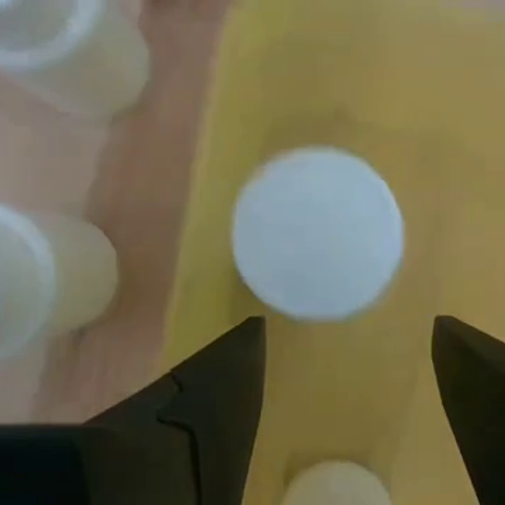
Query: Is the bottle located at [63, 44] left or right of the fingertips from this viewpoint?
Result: left
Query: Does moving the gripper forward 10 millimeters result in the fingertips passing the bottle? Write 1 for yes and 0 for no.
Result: 0
